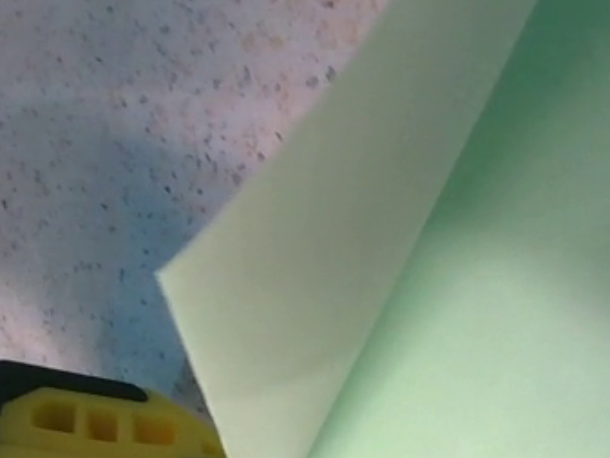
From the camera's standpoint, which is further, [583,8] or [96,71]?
[96,71]

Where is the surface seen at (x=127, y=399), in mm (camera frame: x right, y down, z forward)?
(-43, 42, 169)

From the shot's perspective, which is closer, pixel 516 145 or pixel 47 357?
pixel 516 145

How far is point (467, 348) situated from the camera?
0.476 feet

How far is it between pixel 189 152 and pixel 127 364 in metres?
0.07

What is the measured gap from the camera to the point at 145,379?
0.710 ft

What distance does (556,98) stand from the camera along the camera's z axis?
0.429 ft

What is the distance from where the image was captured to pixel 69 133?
230 mm

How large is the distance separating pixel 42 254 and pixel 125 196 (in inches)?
2.16

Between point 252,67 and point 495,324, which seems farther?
point 252,67

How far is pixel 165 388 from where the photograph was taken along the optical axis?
21.0 cm

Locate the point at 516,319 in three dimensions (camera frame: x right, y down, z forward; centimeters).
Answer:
(4.1, 1.8, 13.8)

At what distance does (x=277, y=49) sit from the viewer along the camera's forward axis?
17.2cm

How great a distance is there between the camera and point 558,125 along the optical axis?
0.430 ft

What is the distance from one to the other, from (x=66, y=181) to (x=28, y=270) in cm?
4.4

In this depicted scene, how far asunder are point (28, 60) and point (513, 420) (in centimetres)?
19.4

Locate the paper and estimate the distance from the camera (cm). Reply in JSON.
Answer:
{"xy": [563, 254], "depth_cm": 13.2}

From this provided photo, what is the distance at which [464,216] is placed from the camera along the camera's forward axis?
0.471 feet
